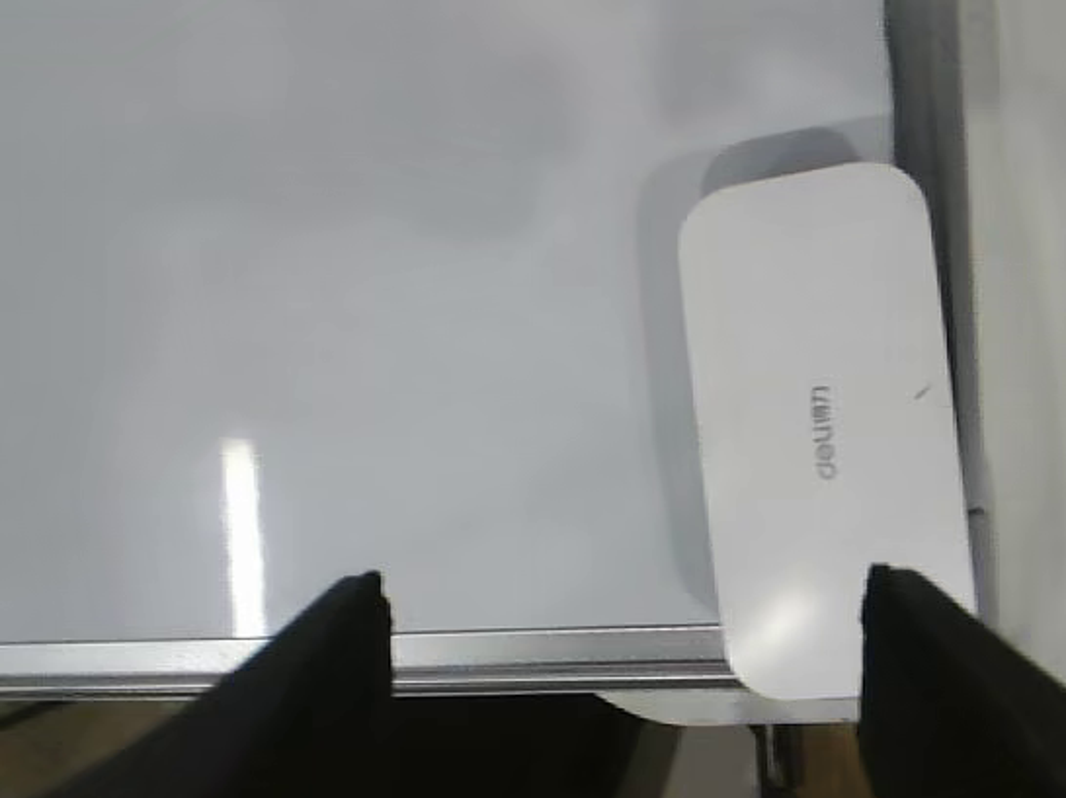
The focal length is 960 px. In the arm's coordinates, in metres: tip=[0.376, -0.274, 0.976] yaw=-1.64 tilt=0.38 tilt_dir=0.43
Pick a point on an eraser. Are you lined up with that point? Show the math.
Eraser: at (824, 418)
Going straight down, the gripper lands at: (701, 488)
Offset right in the picture ~ 0.030 m
Offset up in the picture ~ 0.018 m
Picture right, in the arm's axes = (cos(yaw), sin(yaw)) = (cos(-1.64), sin(-1.64)) = (-0.069, -0.998)
Picture up, in the arm's axes = (-sin(yaw), cos(yaw)) = (0.998, -0.069)
Move = offset right * picture right + offset up * picture up = 0.030 * (-0.069, -0.998) + 0.018 * (0.998, -0.069) = (0.016, -0.031) m
Target = tip + move = (0.376, -0.274) + (0.016, -0.031) = (0.392, -0.305) m
Length of the move = sqrt(0.016**2 + (-0.031)**2) = 0.035 m
Lined up (within 0.02 m)? 0.035 >= 0.02, so no
